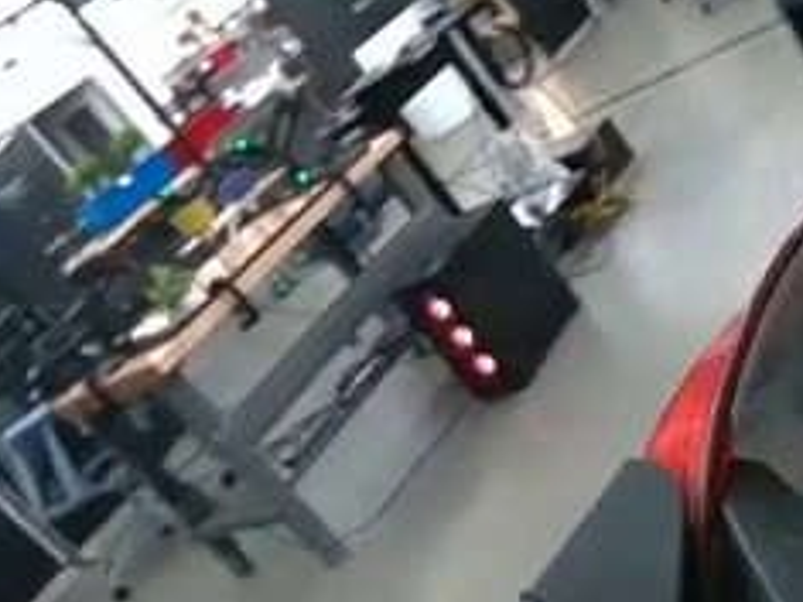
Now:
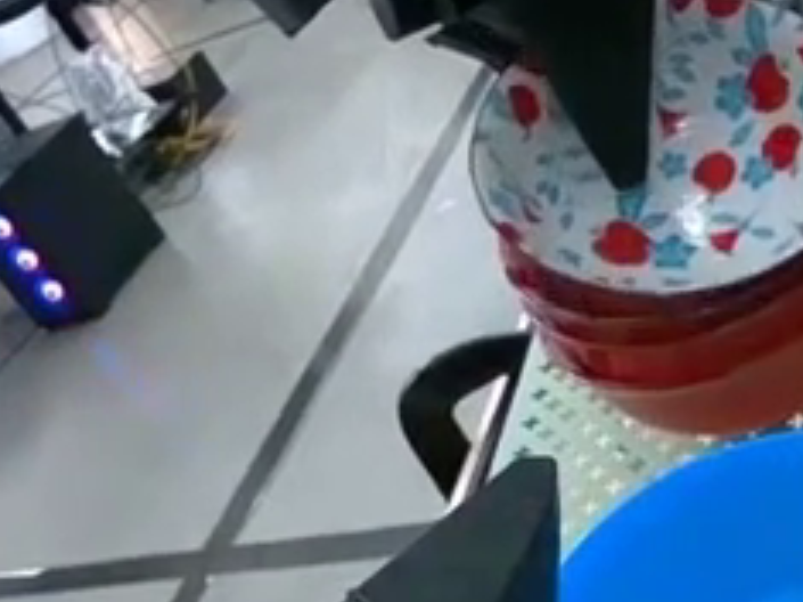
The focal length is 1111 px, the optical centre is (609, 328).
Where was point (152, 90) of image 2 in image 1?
[565, 160]
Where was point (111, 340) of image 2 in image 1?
[535, 406]
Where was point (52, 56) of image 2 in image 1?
[478, 130]
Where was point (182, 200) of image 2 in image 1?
[596, 266]
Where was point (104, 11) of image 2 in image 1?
[519, 91]
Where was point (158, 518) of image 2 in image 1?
hidden
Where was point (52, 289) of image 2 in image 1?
[485, 362]
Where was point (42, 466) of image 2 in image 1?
[478, 534]
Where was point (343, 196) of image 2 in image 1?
[745, 260]
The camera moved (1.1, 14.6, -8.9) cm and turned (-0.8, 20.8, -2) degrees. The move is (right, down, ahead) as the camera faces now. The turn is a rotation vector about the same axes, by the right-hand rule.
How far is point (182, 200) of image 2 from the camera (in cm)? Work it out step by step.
Same point in image 1: (596, 266)
Lens distortion: small
Corrected for the turn = (596, 266) rotated by (0.8, -20.8, 2) degrees = (175, 237)
Parallax in y = 237 - 200 = 37 px
Pixels from centre = 237 - 328 = -91 px
Depth = (focal length · move down - pixels from centre · move ahead) / parallax = (1111 · 14.6 - (-91) · (-8.9)) / 37 = (16220.6 - 809.9) / 37 = 15410.7 / 37 = 416.5 cm
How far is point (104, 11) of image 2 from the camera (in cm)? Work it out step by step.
Same point in image 1: (519, 91)
Lens distortion: small
Corrected for the turn = (519, 91) rotated by (0.8, -20.8, 2) degrees = (90, 39)
Parallax in y = 39 - 11 = 28 px
Pixels from centre = 39 - 328 = -289 px
Depth = (focal length · move down - pixels from centre · move ahead) / parallax = (1111 · 14.6 - (-289) · (-8.9)) / 28 = (16220.6 - 2572.1) / 28 = 13648.5 / 28 = 487.4 cm
